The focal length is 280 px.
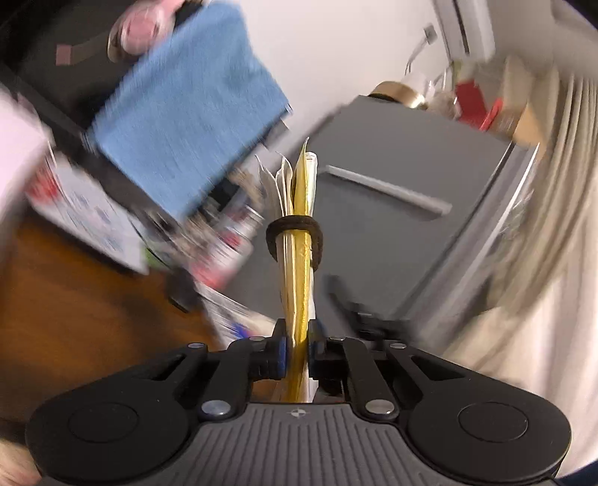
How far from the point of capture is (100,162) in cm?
46.3

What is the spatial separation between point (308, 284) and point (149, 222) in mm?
537

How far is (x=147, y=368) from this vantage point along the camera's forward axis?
0.239 feet

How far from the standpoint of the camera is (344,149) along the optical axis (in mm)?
656

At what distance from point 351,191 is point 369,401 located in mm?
569

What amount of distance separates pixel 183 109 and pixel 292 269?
1.567ft

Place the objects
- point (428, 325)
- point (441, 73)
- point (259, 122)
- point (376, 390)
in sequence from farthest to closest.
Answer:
point (441, 73), point (259, 122), point (428, 325), point (376, 390)

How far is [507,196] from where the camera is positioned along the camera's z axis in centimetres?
40.5

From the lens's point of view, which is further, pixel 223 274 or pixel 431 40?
pixel 431 40

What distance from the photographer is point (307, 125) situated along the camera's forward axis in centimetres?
79.1

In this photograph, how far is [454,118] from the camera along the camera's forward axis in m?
0.594

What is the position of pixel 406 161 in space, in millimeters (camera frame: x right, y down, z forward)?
(236, -217, 551)

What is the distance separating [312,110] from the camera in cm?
77.0

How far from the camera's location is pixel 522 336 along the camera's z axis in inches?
22.08

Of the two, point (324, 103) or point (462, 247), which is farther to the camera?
point (324, 103)

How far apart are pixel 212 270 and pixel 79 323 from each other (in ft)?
1.193

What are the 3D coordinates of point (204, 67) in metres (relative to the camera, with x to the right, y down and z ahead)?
(-0.177, -0.363, 0.408)

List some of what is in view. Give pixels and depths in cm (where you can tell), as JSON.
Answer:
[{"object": "folded shopping bag", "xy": [295, 262], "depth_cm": 13.2}, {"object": "grey fridge", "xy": [392, 224], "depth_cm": 51.2}, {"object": "dark elastic band", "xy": [295, 224]}, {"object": "brown wooden desk", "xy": [75, 299], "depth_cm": 23.3}]
